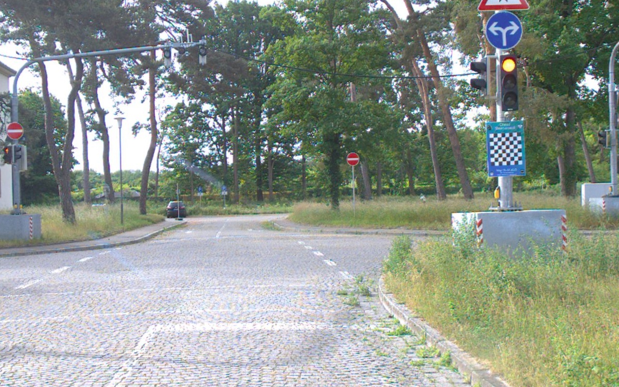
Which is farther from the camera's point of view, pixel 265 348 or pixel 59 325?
pixel 59 325

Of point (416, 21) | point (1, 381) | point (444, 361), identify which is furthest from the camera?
point (416, 21)

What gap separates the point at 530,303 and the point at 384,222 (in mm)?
28105

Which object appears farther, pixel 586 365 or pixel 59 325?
pixel 59 325

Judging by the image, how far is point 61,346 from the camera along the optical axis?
8.84 meters

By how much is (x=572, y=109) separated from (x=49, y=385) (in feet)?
131

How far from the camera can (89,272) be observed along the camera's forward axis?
1818 cm

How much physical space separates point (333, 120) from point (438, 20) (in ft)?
23.5

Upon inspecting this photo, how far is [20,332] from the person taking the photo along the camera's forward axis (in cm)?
1004

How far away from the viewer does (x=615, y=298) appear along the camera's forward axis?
9134 millimetres

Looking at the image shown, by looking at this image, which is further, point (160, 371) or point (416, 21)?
point (416, 21)

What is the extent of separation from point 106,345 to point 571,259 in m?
6.43

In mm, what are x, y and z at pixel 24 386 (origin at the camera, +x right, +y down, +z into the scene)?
(-2398, 1546, 6863)

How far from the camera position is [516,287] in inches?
347

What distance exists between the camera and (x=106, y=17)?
111ft

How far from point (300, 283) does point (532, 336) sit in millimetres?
7456

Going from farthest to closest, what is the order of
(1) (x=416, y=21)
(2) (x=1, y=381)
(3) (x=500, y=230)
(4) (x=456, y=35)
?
(1) (x=416, y=21) > (4) (x=456, y=35) > (3) (x=500, y=230) > (2) (x=1, y=381)

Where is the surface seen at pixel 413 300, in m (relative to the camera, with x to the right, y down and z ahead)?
(1.33, 1.31, 10.70)

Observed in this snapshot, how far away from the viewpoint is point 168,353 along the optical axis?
8.26m

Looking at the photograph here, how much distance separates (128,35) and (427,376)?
29144 millimetres

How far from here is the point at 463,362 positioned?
25.2 ft

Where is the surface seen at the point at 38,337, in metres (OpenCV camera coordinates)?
(-3.12, 1.58, 9.42)

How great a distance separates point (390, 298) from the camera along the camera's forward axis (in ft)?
38.6
